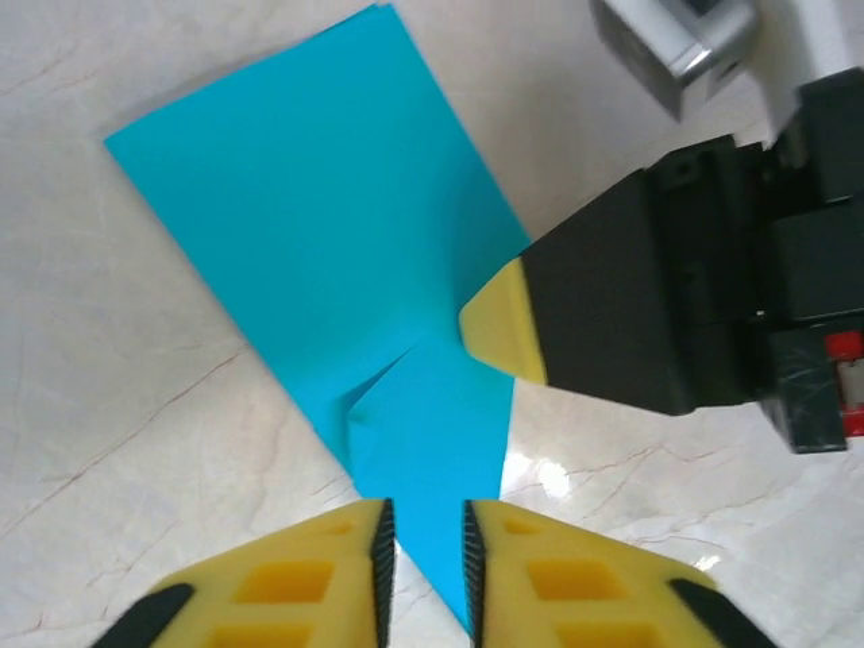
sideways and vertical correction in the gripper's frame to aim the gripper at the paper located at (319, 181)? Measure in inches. Left by 1.3 inches; up by 1.6 inches.
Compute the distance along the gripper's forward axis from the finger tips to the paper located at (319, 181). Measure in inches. Roughly 3.7 inches.
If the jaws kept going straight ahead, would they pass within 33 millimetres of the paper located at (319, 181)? No.
